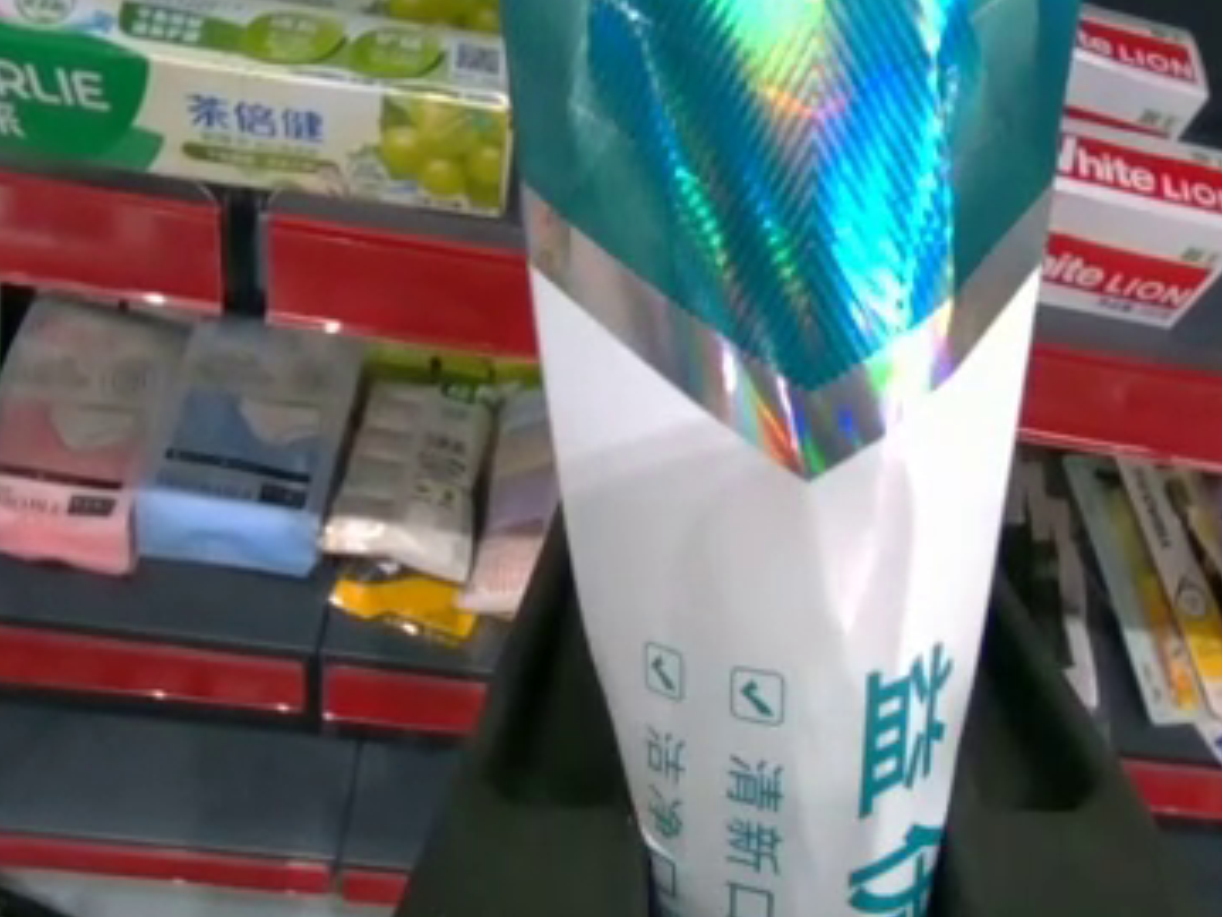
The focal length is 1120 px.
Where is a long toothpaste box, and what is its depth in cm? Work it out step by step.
Pixel: (1155, 229)
Endpoints: (1134, 317), (1166, 140)
Size in pixels = √((1166 − 1134)² + (317 − 140)²) = 180 px
Physical size ≈ 6.4 cm
Distance = focal length × physical size / size in pixels = 1120 × 6.4 / 180 = 39.8 cm
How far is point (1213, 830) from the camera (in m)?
1.164
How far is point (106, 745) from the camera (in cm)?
105.1
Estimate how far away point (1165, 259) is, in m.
0.407
